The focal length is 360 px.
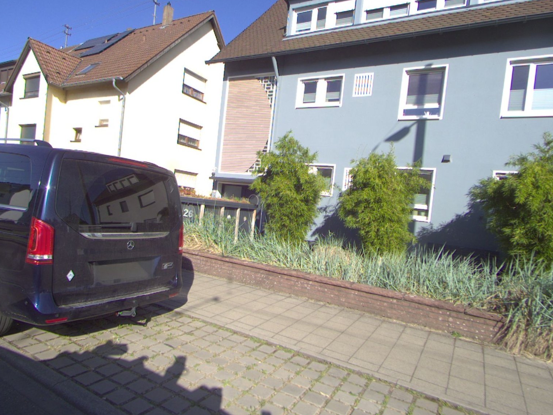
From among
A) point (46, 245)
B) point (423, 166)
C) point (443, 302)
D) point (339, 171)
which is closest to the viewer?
point (46, 245)

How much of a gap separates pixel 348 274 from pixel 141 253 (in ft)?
11.5

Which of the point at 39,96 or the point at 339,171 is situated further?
the point at 39,96

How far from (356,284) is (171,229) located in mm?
3240

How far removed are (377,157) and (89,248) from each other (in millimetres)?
7630

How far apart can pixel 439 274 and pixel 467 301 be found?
0.54 m

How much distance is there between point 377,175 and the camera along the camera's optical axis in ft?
29.6

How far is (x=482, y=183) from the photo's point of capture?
8.33 meters

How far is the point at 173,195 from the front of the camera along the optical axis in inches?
164

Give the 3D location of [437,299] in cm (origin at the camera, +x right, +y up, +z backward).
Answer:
(233, -128, -527)

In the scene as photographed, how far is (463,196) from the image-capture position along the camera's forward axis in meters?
10.2

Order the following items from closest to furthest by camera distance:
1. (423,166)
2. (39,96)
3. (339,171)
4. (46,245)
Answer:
(46,245)
(423,166)
(339,171)
(39,96)

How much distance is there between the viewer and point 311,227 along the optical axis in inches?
482

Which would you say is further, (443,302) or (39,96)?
(39,96)

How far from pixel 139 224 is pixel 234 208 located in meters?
6.14

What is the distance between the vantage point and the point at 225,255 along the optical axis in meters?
7.04

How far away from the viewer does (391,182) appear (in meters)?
8.99

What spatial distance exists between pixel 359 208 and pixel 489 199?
9.24 ft

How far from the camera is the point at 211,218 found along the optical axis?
745 cm

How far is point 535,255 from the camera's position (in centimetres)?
756

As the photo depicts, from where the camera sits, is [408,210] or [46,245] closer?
[46,245]

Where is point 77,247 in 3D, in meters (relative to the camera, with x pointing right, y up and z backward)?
(-1.74, -0.34, -3.05)

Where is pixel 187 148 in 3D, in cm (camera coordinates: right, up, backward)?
(-521, 330, -2079)
